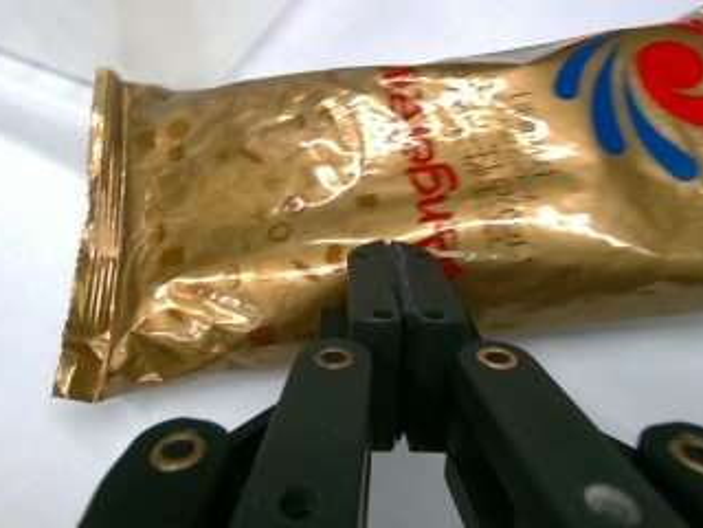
Give me the range from the camera to the gold packet at (431, 199). Report lengths in millimetres.
104 mm
Tell me which of pixel (480, 388) and pixel (403, 262) is more distant from the lens.
pixel (403, 262)
Camera-to-pixel (192, 298) range, in millimetres?
100 mm
If I'm looking through this camera, how far away is pixel (324, 258), in millimetres?
100 mm
What is the distance between the camera and pixel (594, 135), in millimetres?
118 mm
Compute the depth of pixel (196, 430) in camera coordinates. Report lengths in millimetres.
61 mm
Depth to pixel (282, 115), please. Report lengths in millimetres.
120 mm
